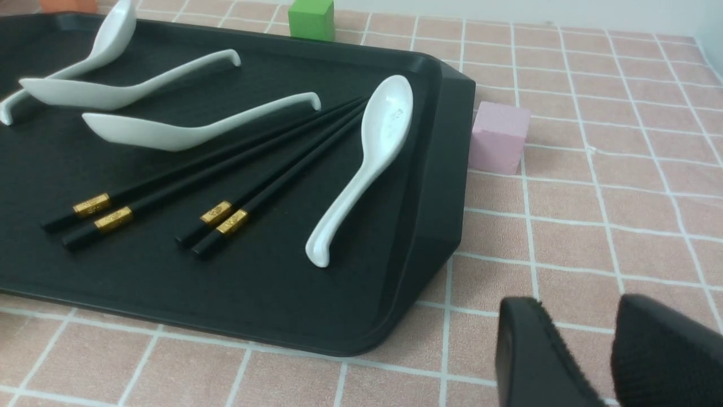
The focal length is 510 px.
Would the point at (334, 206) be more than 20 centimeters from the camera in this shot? yes
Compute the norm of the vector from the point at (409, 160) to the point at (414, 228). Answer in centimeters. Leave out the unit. 9.7
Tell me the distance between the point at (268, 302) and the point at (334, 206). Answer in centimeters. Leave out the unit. 7.1
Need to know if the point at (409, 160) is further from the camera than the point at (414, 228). yes
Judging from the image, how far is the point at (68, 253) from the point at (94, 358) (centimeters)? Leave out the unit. 7.9
